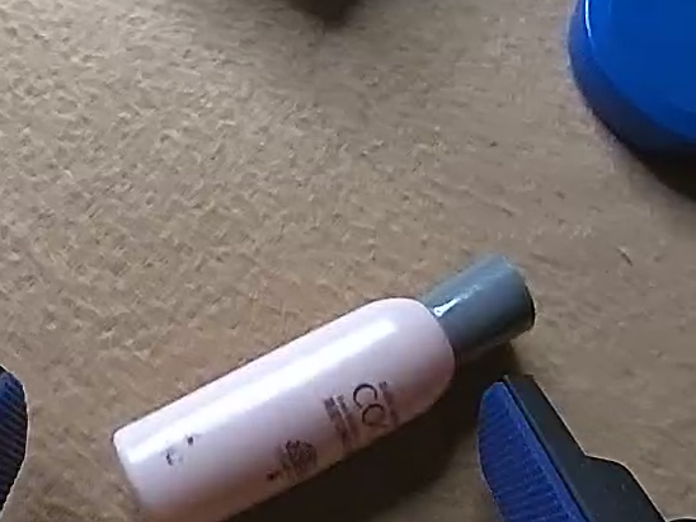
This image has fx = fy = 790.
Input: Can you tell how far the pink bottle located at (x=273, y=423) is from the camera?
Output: ~113 mm
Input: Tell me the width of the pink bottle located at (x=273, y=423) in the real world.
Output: ~20 mm
